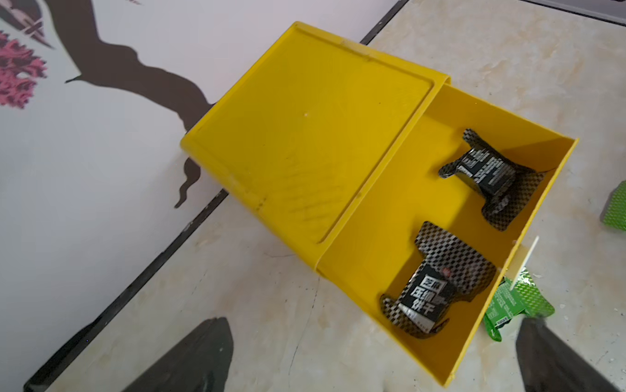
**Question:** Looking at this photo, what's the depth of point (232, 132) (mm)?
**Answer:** 318 mm

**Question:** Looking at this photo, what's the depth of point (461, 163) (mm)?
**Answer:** 263 mm

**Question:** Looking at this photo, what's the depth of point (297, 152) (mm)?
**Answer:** 278 mm

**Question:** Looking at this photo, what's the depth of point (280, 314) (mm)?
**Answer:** 462 mm

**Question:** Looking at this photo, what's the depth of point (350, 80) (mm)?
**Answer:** 290 mm

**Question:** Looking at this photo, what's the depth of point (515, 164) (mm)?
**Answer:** 246 mm

